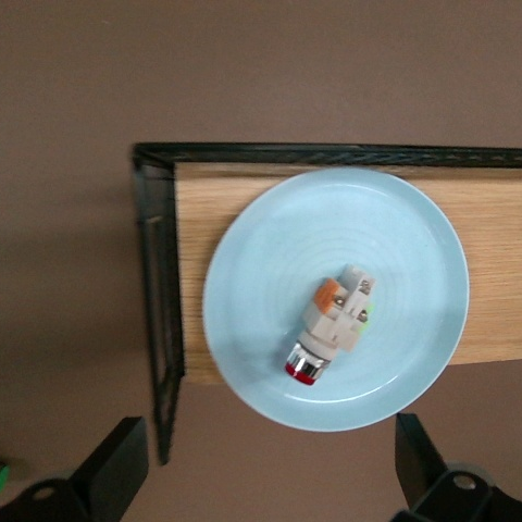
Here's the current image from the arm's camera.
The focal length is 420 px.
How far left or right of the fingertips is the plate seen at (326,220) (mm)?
28 millimetres to the right
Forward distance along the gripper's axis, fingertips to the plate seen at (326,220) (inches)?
roughly 4.8 inches
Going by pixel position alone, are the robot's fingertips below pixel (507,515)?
no
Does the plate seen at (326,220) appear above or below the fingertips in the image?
above
